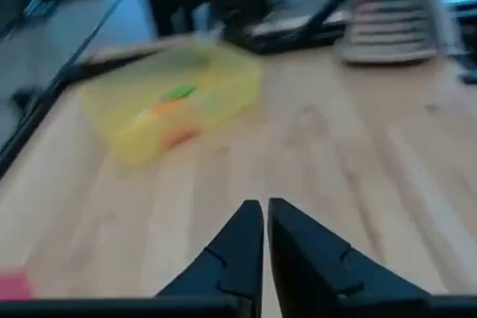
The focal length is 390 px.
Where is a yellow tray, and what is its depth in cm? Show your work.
Position in the image: (193, 103)
Edge pixels: (98, 131), (250, 55)
Apparent size = √((250 - 98)² + (131 - 55)²) = 170 px
True size ≈ 25.7 cm
Distance = focal length × true size / apparent size = 390 × 25.7 / 170 = 59.0 cm
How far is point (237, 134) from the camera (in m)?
0.576
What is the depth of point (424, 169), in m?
0.453
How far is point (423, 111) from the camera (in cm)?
54.2
